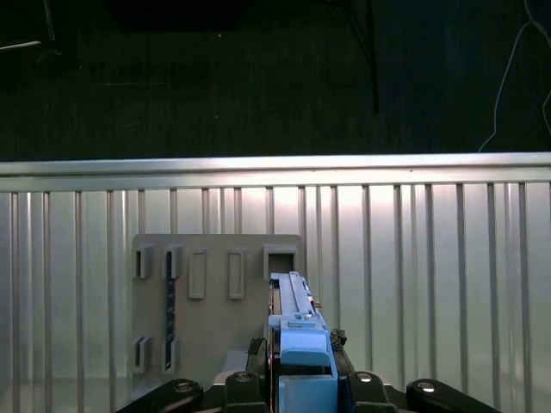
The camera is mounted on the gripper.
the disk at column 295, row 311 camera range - 18.0 cm
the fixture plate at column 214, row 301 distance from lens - 40.9 cm
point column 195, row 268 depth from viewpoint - 40.3 cm
